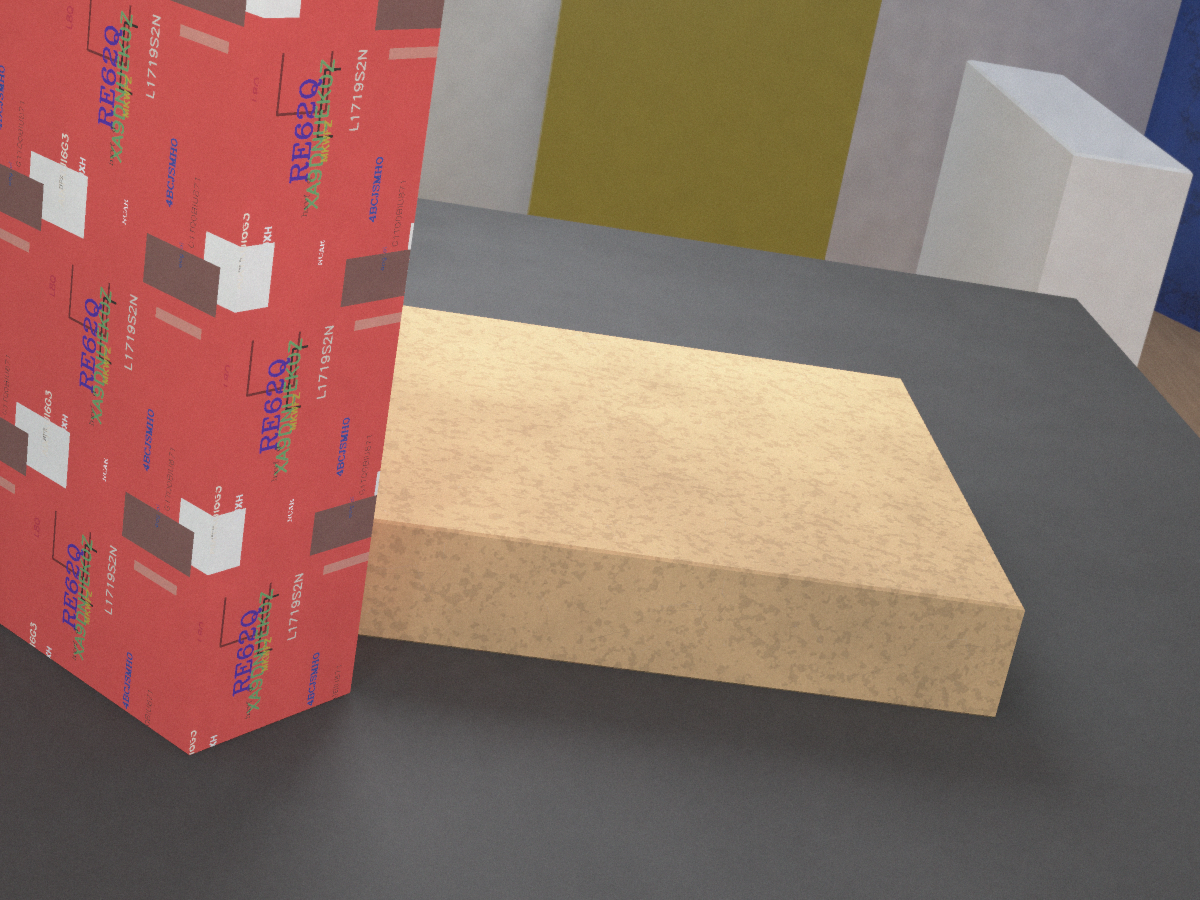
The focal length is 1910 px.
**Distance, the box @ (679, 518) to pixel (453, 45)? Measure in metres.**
2.91

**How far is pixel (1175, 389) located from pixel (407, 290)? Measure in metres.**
3.17

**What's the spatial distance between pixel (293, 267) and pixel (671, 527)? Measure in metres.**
0.17

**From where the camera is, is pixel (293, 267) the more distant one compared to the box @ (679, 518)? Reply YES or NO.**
NO

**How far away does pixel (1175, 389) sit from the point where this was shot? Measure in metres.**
3.77

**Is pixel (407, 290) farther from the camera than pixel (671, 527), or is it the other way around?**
pixel (407, 290)

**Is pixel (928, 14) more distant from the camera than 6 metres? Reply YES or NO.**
NO

